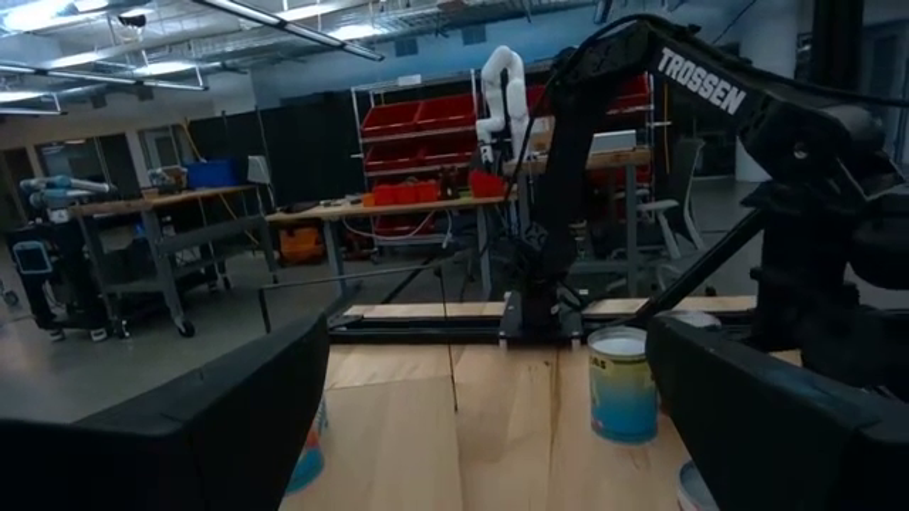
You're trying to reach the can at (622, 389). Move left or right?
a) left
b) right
b)

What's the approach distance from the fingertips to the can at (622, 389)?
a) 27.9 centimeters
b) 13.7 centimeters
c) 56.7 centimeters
a)

